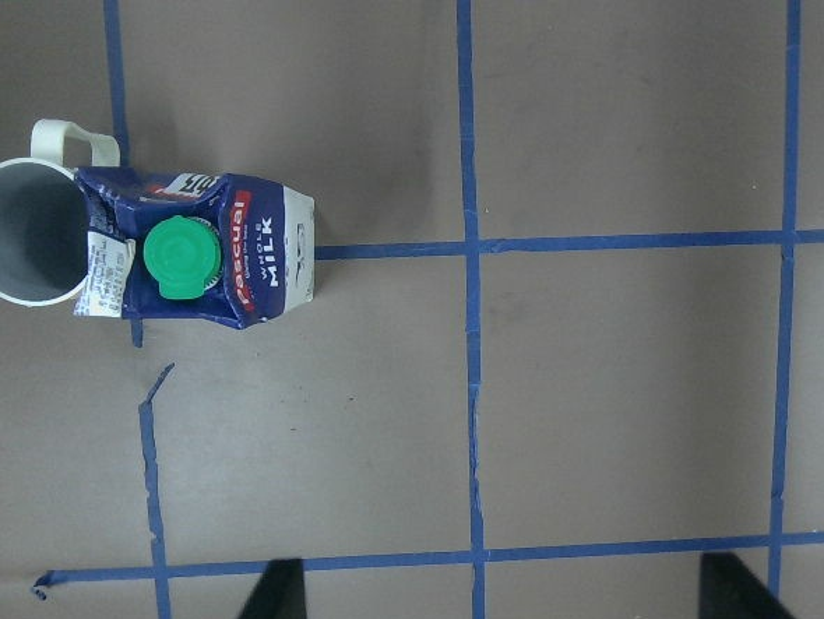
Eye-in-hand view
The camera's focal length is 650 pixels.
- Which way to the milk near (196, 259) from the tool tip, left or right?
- left
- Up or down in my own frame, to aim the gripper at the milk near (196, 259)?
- up
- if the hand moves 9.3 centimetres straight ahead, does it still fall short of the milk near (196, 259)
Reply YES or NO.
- YES
